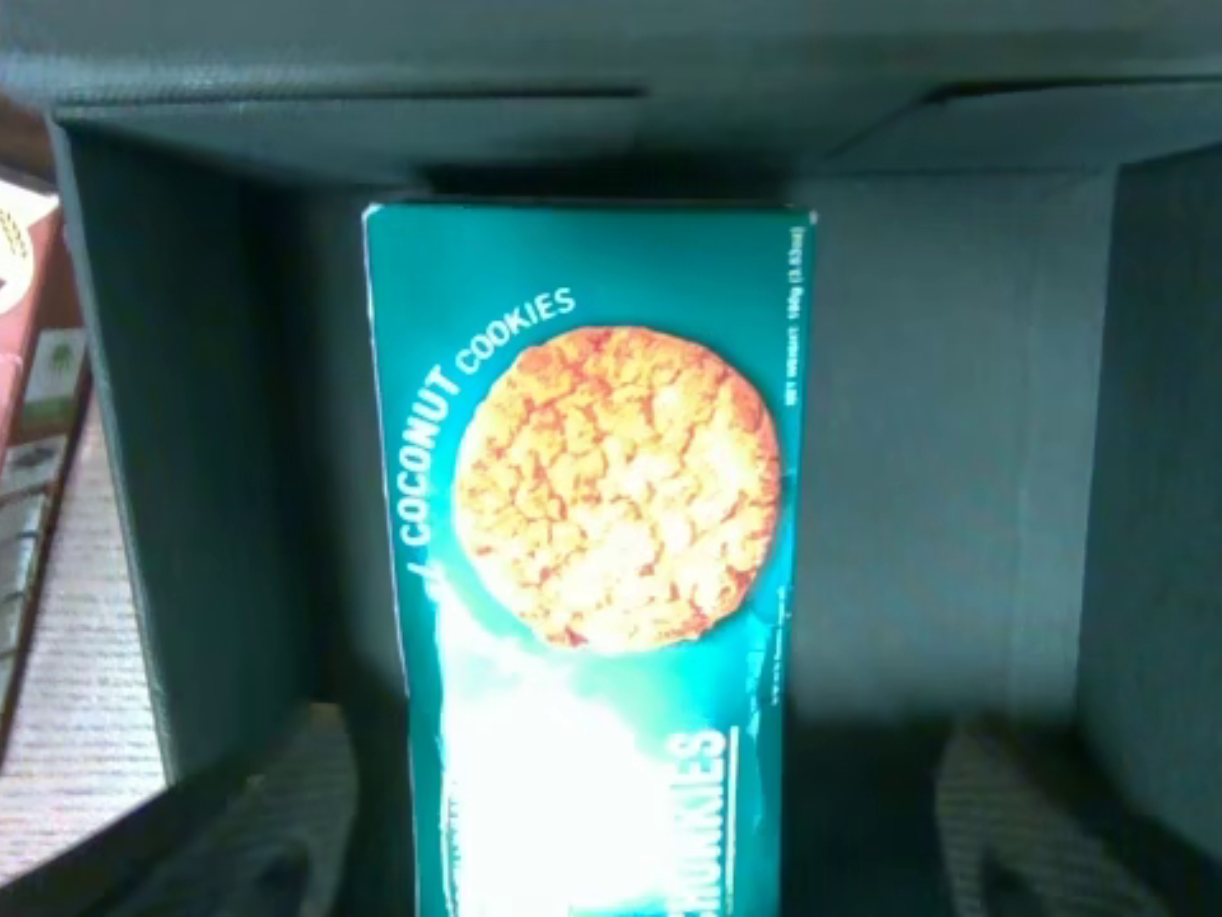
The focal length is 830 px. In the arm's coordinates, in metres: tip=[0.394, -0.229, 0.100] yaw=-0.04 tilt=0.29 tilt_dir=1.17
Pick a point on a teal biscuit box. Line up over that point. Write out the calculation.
Teal biscuit box: at (591, 329)
Spot straight below the gripper: (600, 579)
Error right in the image ≈ -0.002 m
Error up in the image ≈ 0.046 m
Image right, in the arm's axes = (cos(yaw), sin(yaw)) = (cos(-0.04), sin(-0.04)) = (0.999, -0.040)
Image up, in the arm's axes = (-sin(yaw), cos(yaw)) = (0.040, 0.999)
Move = error right * image right + error up * image up = -0.002 * (0.999, -0.040) + 0.046 * (0.040, 0.999) = (0.000, 0.046) m
Goal = tip + move = (0.394, -0.229) + (0.000, 0.046) = (0.394, -0.183) m
Distance to move = sqrt(0.000^2 + 0.046^2) = 0.046 m
Lined up before moving (within 0.02 m)? 0.046 >= 0.02, so no
